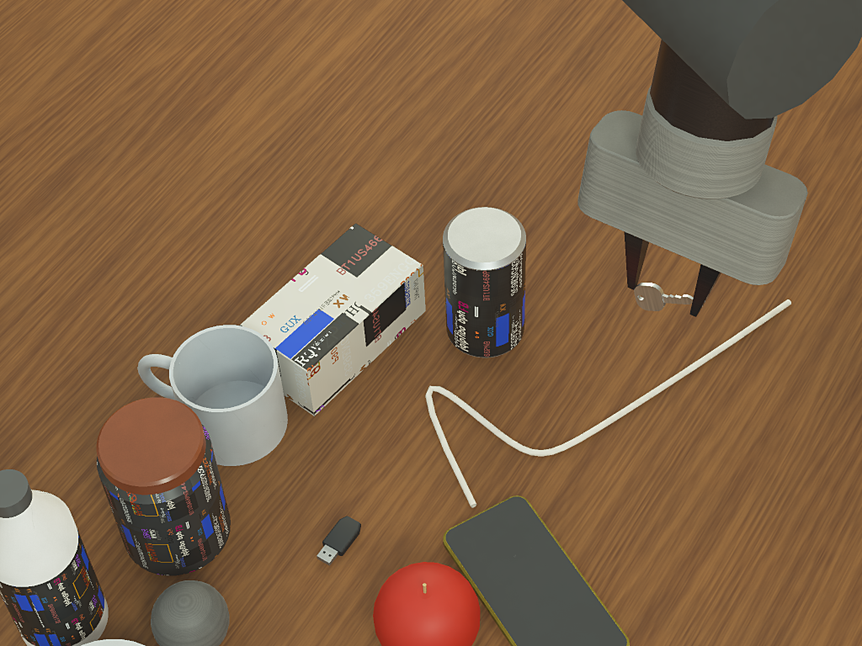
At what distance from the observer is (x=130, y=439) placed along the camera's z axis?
113.9 centimetres

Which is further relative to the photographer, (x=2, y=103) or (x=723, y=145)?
(x=2, y=103)

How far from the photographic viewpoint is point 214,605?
1146 millimetres

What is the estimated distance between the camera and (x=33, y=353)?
135.4 centimetres

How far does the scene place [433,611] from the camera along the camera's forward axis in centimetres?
111.4

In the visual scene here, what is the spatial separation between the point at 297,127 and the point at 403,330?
0.883 ft

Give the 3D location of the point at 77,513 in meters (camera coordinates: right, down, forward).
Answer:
(-0.278, 0.150, 1.254)

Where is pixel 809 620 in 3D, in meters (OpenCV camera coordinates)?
(0.279, 0.219, 1.176)

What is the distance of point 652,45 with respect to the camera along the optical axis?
1564 millimetres

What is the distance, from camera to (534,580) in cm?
119.4

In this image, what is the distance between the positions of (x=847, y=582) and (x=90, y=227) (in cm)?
72.3

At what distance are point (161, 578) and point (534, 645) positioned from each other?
28.9 cm

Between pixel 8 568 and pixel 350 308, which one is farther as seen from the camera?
pixel 350 308

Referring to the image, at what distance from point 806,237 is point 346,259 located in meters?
0.409

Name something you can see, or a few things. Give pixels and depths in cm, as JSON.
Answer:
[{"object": "jar", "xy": [163, 485], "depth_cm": 112.0}, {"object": "box", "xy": [339, 315], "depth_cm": 128.8}]

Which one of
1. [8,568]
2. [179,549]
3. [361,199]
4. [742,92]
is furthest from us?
[361,199]

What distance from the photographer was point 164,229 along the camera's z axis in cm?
143.6

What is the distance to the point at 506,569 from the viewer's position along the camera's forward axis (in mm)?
1201
